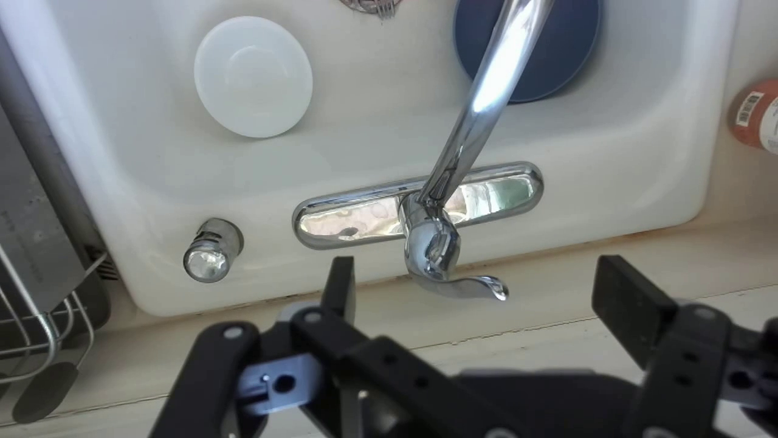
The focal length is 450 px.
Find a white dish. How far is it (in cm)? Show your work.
Location: (254, 76)
Edges: (213, 117), (293, 36)
Apparent size = √((293 − 213)² + (117 − 36)²) = 114 px
Actual size ≈ 13.7 cm
Depth = focal length × actual size / apparent size = 450 × 13.7 / 114 = 54.1 cm
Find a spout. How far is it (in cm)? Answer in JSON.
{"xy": [487, 91], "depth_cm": 29.5}
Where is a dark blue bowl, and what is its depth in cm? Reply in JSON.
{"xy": [554, 54], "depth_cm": 53.2}
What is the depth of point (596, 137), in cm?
44.1
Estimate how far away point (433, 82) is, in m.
0.58
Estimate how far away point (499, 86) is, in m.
0.29
